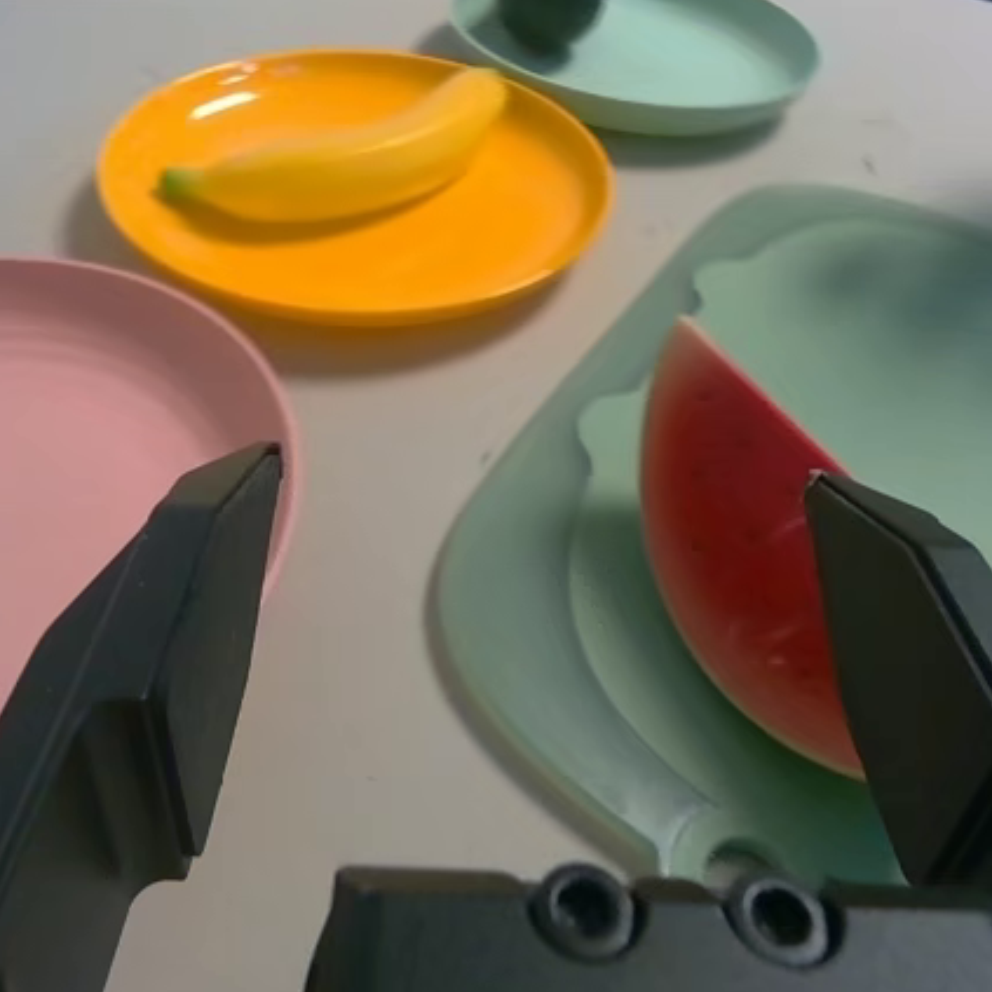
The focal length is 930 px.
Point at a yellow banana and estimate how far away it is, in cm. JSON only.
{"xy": [350, 170], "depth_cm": 33.9}
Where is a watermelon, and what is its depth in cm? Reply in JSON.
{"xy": [730, 463], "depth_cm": 20.1}
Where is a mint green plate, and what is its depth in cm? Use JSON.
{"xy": [688, 52], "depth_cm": 48.9}
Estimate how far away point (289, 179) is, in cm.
33.3
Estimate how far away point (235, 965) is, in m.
0.18
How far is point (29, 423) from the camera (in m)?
0.26
